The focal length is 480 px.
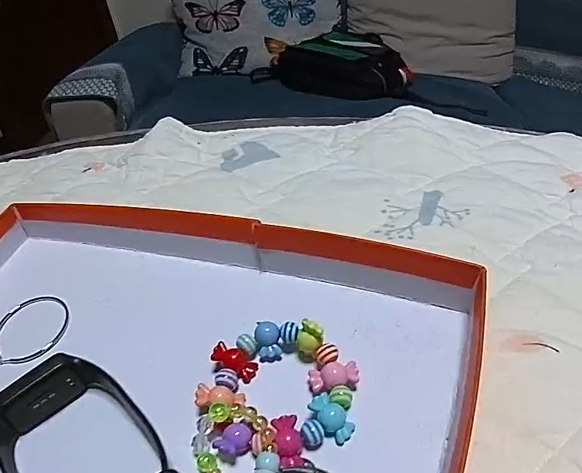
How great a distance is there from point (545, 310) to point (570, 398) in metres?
0.052

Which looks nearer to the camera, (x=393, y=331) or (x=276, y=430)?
(x=276, y=430)

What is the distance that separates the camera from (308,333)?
200 millimetres

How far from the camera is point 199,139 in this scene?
1.308 feet

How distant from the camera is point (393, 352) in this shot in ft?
0.679

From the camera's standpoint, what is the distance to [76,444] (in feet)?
0.577

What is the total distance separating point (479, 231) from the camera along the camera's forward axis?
0.270m

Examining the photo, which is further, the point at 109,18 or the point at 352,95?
the point at 109,18

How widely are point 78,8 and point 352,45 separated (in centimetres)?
129.3

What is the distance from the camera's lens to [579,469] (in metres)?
0.150

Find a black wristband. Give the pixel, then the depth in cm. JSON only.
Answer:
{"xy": [78, 443], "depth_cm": 17.7}

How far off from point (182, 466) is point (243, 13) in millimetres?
1682

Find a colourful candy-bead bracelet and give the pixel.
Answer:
(283, 381)

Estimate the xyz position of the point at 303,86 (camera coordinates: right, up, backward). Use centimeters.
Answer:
(5.0, 47.3, -144.3)

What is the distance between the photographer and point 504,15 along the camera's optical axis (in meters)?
1.475

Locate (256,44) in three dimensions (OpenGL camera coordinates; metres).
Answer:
(-0.094, 0.695, -1.601)

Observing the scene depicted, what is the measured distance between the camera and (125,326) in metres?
0.230

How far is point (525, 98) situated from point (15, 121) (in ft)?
7.902

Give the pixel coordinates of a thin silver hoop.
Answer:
(32, 331)

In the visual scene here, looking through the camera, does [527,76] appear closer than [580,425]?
No

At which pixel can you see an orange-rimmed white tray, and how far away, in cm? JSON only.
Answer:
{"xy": [367, 250], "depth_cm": 22.8}
